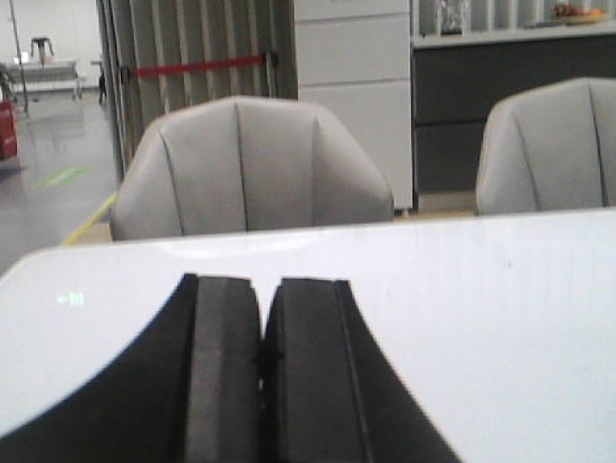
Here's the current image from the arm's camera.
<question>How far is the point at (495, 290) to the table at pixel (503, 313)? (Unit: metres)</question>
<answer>Roughly 0.059 m in a straight line.</answer>
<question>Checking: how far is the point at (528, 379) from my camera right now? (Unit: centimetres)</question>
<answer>That's 53.6 cm.</answer>
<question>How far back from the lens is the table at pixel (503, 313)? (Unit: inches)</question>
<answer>Around 25.5 in.</answer>
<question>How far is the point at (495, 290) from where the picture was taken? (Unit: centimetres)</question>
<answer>It's about 70.4 cm away.</answer>
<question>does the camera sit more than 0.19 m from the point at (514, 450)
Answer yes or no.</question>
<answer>Yes.</answer>
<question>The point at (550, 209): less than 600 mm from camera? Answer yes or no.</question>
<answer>No.</answer>
